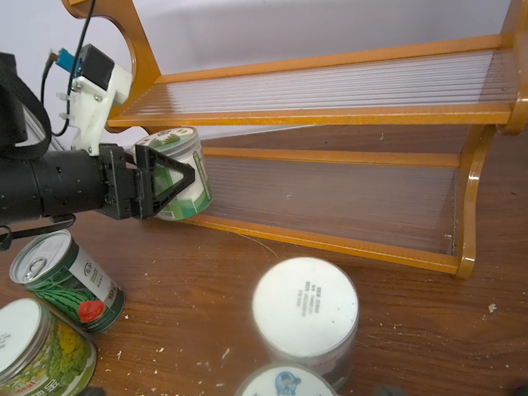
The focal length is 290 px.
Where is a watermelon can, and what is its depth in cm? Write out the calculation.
Pixel: (69, 284)
Edge pixels: (28, 243), (110, 325)
Apparent size = sqrt((110 - 28)^2 + (325 - 243)^2) = 116 px
Physical size: about 14.0 cm
Distance = focal length * physical size / apparent size = 290 * 14.0 / 116 = 35.0 cm
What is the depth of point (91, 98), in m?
0.288
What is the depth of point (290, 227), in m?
0.412
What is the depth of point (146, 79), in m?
0.478
